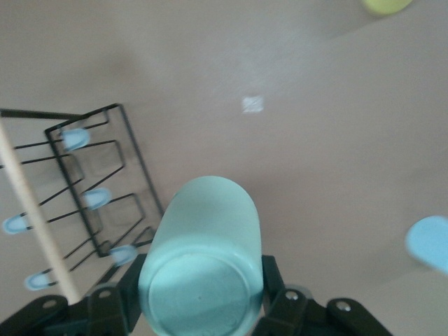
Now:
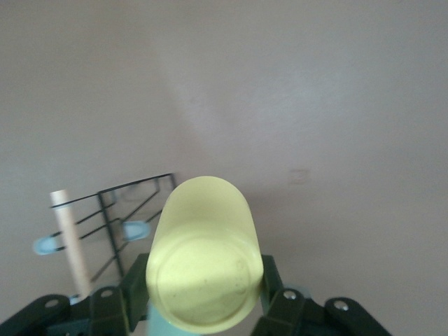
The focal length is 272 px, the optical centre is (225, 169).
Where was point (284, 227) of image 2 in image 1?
[237, 150]
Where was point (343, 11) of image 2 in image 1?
out of view
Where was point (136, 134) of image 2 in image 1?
[79, 65]
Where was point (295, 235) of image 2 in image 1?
[247, 157]
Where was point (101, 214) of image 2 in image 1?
[51, 153]
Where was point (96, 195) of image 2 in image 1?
[43, 131]
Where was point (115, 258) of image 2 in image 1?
[70, 196]
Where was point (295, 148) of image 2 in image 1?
[243, 69]
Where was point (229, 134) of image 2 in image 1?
[176, 59]
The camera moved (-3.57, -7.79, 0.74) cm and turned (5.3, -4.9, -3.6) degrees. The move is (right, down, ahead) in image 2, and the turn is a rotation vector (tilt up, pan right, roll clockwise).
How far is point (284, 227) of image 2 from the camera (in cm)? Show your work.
Match in image 1: (237, 150)
Lens distortion: small
Without the rotation = (237, 150) rotated by (-5.3, 4.9, 3.6) degrees = (261, 177)
Shift in y = 177 - 227 = -50 px
Pixels from centre = 177 - 169 = 8 px
Depth = (focal length · move down - pixels from centre · move ahead) / shift = (272 · (-7.79) - 8 · 0.74) / (-50) = (-2118.88 - 5.92) / (-50) = -2124.8 / (-50) = 42.5 cm
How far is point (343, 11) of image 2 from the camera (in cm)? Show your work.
Match in image 1: out of view, so can't triangulate
Estimated depth ≈ 38.4 cm
